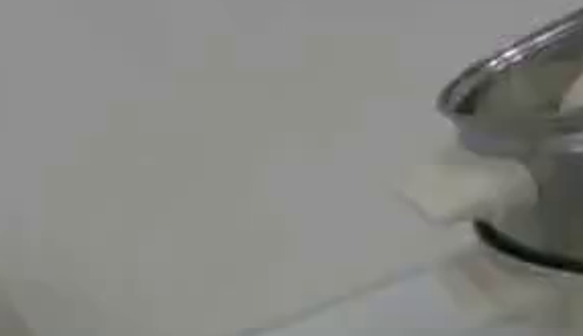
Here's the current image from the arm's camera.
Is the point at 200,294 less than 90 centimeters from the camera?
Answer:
Yep.
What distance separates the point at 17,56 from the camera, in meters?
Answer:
Approximately 0.671 meters.
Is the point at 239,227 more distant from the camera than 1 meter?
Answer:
Nope.
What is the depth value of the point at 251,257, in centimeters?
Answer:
Approximately 72.4 centimeters.
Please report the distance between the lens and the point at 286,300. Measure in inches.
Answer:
Approximately 28.9 inches.
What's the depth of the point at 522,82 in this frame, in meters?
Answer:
Approximately 0.470 meters.
